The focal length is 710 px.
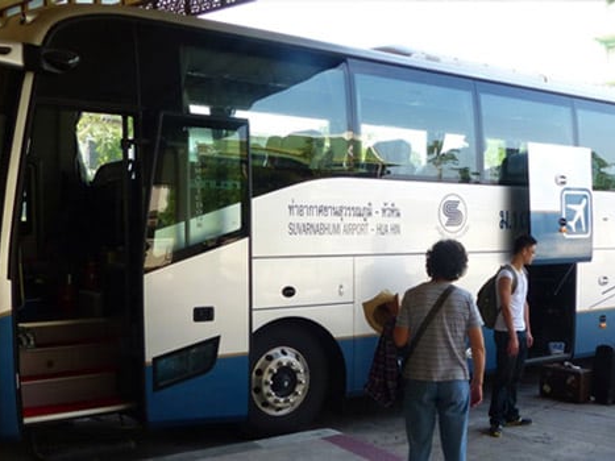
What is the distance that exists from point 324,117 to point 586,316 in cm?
434

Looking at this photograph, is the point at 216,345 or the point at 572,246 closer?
the point at 216,345

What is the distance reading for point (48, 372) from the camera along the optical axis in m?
5.58

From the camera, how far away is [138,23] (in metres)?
5.49

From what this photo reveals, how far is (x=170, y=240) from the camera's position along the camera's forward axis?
18.1ft

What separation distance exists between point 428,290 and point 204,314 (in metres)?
2.14

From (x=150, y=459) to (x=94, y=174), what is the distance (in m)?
2.78

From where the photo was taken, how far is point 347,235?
6.48m

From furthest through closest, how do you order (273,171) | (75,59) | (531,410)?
(531,410)
(273,171)
(75,59)

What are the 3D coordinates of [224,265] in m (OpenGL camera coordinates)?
(-0.67, -0.28, -5.75)

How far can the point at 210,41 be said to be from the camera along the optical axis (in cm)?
584

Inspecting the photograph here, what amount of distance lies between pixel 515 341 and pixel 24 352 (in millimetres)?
3996

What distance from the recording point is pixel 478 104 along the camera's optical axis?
7.57 m

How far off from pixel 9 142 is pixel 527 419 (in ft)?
16.8

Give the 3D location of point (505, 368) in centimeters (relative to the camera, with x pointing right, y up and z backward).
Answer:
(177, -123, -631)

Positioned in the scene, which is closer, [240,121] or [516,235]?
[240,121]

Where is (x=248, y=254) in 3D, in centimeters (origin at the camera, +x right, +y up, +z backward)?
(-48, -20, -585)

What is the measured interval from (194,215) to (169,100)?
92cm

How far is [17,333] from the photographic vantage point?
4.96m

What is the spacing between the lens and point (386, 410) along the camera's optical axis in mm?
7435

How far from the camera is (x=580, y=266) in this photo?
8.36 meters

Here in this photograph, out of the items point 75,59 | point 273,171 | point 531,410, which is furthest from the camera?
point 531,410
